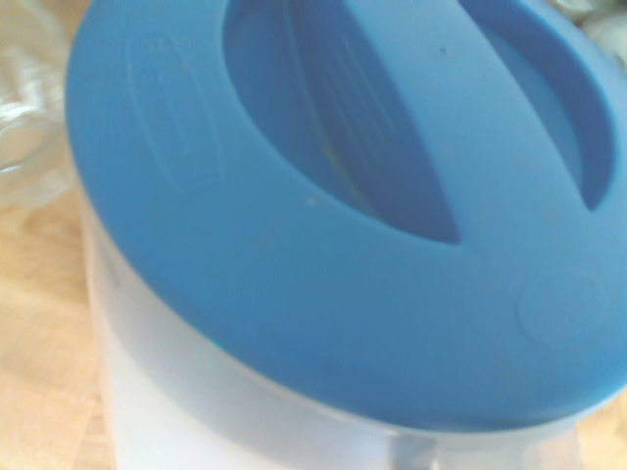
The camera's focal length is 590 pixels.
<question>In this picture, how far from the camera is the spot at (43, 209) (centimeters)? A rough figure will do.</question>
<answer>Roughly 36 cm from the viewpoint.</answer>
<question>Taking depth into account, what's the distance between the spot at (43, 209) and the spot at (101, 395) (centimeters)? A rough figure will do.</question>
<answer>Roughly 12 cm in a straight line.</answer>
<question>If I'm looking through this camera, how far away is the spot at (40, 438) (centimeters)? A rough figure will do.</question>
<answer>I'd say 36 cm.</answer>
<question>Check whether the distance from the camera to the spot at (64, 260) is below 20 cm. Reply YES or NO.</question>
<answer>NO</answer>
